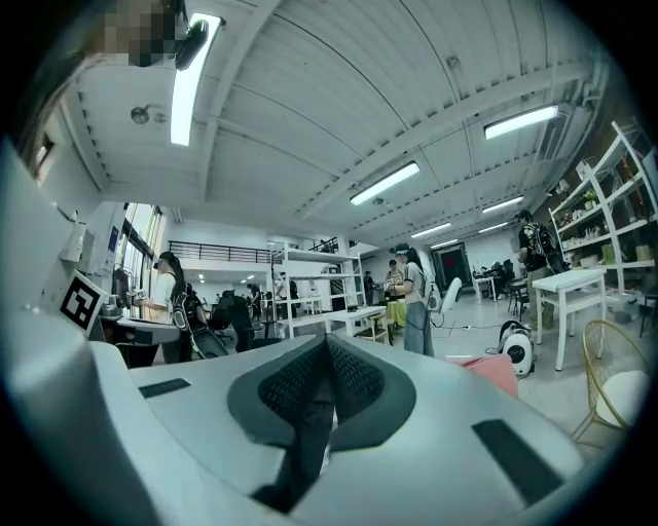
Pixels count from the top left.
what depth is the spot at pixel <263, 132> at ~4.5 ft
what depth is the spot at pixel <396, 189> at ~8.9 ft
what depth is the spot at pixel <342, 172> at ~7.2 ft
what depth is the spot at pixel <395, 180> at ~6.4 ft
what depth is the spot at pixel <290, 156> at ~5.9 ft
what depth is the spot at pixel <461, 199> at ~9.8 ft
